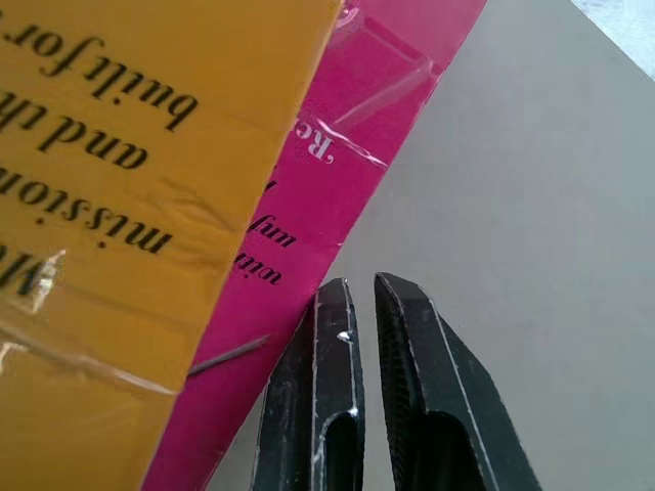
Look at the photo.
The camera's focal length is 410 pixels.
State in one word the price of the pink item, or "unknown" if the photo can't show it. Unknown
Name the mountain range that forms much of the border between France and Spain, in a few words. The Pyrenees
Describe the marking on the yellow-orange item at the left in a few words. Upside-down black italic text
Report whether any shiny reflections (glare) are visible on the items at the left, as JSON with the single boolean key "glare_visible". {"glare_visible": true}
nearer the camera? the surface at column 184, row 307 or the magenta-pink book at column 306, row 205 the surface at column 184, row 307
